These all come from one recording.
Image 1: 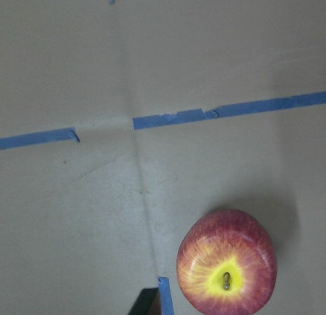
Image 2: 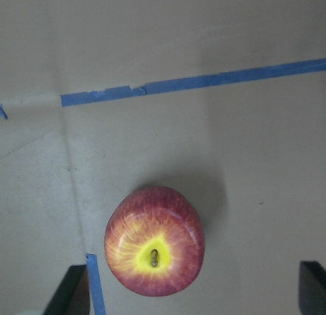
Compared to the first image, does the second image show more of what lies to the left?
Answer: no
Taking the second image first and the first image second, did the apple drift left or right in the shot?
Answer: right
